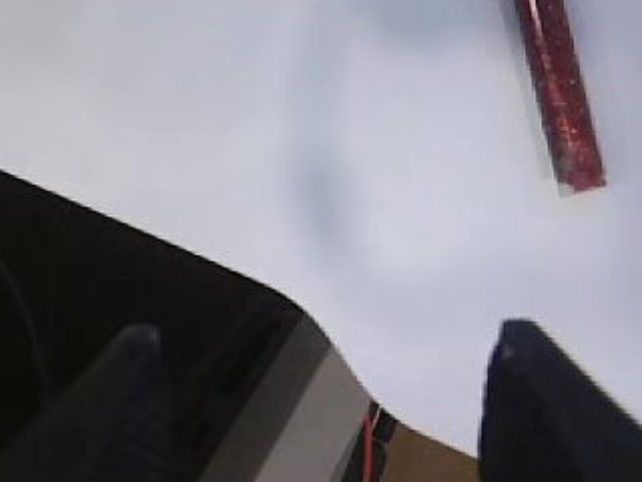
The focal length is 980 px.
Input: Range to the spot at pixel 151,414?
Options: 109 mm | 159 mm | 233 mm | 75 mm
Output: 109 mm
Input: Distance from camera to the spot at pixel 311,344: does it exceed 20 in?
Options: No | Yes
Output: Yes
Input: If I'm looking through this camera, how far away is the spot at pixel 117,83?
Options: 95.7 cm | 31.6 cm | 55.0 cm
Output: 31.6 cm
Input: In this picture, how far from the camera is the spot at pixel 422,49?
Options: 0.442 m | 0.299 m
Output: 0.299 m
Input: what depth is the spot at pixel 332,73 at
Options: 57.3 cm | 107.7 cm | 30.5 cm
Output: 30.5 cm
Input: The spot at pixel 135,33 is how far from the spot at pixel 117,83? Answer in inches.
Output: 0.7 in
